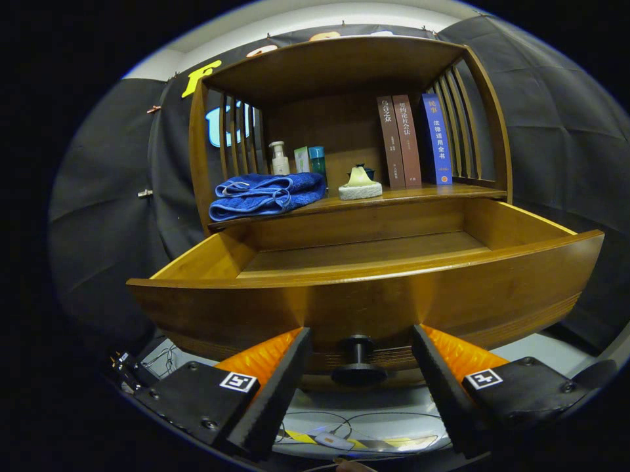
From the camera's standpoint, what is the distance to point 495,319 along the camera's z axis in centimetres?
10.8

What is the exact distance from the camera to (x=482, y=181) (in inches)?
12.42

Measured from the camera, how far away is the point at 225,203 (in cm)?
35.7

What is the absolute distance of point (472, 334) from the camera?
0.114 meters

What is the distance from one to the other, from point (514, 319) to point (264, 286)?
0.196 meters

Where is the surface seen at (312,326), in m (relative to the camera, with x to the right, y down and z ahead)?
(-0.004, 0.070, 0.134)

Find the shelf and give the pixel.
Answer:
(336,72)

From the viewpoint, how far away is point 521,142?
0.480 m

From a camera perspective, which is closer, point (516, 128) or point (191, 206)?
point (516, 128)

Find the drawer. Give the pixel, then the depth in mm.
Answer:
[366, 288], 118 mm

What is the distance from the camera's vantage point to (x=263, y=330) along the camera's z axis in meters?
0.144

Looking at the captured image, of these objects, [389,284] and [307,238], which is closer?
[389,284]

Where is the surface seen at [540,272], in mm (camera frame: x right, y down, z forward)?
(164, 30, 90)

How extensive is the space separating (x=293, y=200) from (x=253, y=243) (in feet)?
0.720

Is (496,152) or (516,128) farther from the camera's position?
(516,128)

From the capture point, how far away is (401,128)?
41.0cm

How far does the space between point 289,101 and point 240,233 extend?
20.64 inches

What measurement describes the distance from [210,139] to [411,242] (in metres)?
1.149

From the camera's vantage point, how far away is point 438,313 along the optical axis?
0.114 meters
